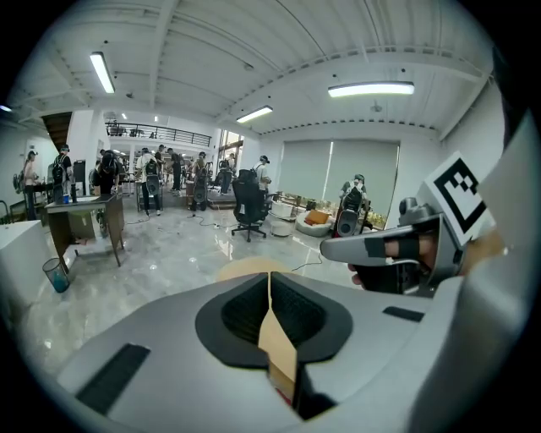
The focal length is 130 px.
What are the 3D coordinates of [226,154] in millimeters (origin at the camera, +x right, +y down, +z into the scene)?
(-1998, -2750, 5499)

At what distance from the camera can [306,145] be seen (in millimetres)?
3618

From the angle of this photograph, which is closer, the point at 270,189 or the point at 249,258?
the point at 249,258

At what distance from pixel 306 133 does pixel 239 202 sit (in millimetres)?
3086

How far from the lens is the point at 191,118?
2.71m

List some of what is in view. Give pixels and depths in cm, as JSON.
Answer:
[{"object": "table", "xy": [248, 267], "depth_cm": 83.0}]

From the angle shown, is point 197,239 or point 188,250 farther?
point 197,239

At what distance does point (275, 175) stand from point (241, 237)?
285.7 cm

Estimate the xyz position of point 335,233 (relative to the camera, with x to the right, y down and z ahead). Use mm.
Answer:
(1504, 472, 2696)

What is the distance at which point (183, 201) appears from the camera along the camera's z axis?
3.28m

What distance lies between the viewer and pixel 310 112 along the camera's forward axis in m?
2.54

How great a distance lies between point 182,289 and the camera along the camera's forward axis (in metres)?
0.94

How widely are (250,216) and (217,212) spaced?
169.0cm

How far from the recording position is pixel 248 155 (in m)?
5.09

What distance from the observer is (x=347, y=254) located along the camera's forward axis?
12.1 cm

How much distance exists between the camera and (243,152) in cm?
524.4

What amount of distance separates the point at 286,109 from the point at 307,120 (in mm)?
733

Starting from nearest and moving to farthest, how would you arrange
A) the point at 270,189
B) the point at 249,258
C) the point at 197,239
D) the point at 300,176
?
1. the point at 249,258
2. the point at 197,239
3. the point at 300,176
4. the point at 270,189
